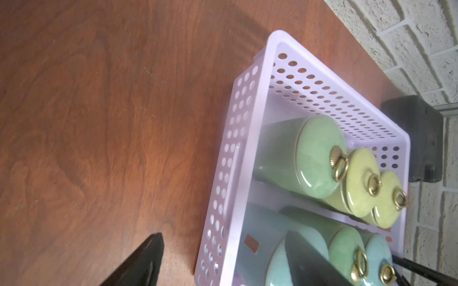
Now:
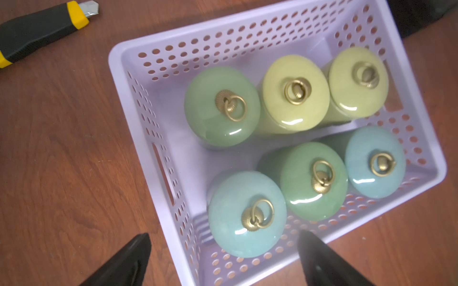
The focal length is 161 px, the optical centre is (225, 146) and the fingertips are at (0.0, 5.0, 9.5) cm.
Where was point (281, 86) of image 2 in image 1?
[365, 173]
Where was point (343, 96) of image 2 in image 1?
[381, 204]
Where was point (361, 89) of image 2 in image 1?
[392, 206]
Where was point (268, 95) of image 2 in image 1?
[353, 172]
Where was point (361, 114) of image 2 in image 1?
[380, 224]
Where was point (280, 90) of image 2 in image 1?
[363, 174]
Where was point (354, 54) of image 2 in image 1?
[396, 179]
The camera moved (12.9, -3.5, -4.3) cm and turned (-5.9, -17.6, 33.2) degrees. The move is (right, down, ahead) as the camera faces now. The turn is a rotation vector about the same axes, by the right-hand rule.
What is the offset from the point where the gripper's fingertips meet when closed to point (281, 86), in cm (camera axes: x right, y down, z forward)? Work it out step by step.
Match in image 1: (365, 173)
Lens distortion: small
Without the rotation = (365, 173) rotated by (5.9, 17.6, -33.2) degrees = (472, 28)
Shift in x = 472 - 281 = 191 px
Pixels from centre = 472 - 225 = 247 px
Depth = (focal length * move right - pixels from centre * move ahead) / shift = (161 * 12.9 - 247 * (-4.3)) / 191 = (2076.9 - (-1062.1)) / 191 = 3139 / 191 = 16.4 cm
Right of the camera ~ 5.7 cm
Down from the camera ~ -5.7 cm
From the fingertips = (right, down, depth) - fingertips = (5.7, -5.7, 16.4) - (0.0, 5.0, 9.5) = (5.7, -10.7, 6.9) cm
Would closing now pinch that exact spot? no
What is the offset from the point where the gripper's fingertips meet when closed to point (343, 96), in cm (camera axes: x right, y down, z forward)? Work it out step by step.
Match in image 1: (381, 204)
Lens distortion: small
Without the rotation = (381, 204) rotated by (5.9, 17.6, -33.2) degrees = (529, 50)
Shift in x = 529 - 343 = 186 px
Pixels from centre = 529 - 225 = 304 px
Depth = (focal length * move right - pixels from centre * move ahead) / shift = (161 * 12.9 - 304 * (-4.3)) / 186 = (2076.9 - (-1307.2)) / 186 = 3384.1 / 186 = 18.2 cm
Right of the camera ~ 13.4 cm
Down from the camera ~ -5.4 cm
From the fingertips = (right, down, depth) - fingertips = (13.4, -5.4, 18.2) - (0.0, 5.0, 9.5) = (13.4, -10.4, 8.7) cm
Would closing now pinch that exact spot? no
